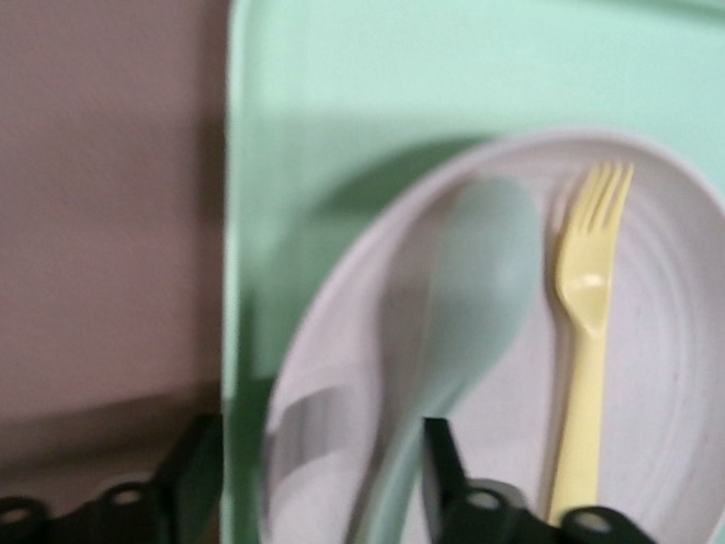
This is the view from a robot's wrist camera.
With depth held fixed, what translation aligns the gripper with the fork in inches? -> 3.5 right, 2.1 up
With depth held fixed, what translation aligns the gripper with the pale green tray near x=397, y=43 in inches? -> 0.9 right, 4.8 up
With depth held fixed, what translation aligns the gripper with the round off-white plate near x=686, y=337 in inches? -> 5.7 right, 0.7 up
With depth held fixed, what translation aligns the gripper with the pale green spoon in inches? -> 2.0 right, 2.1 up
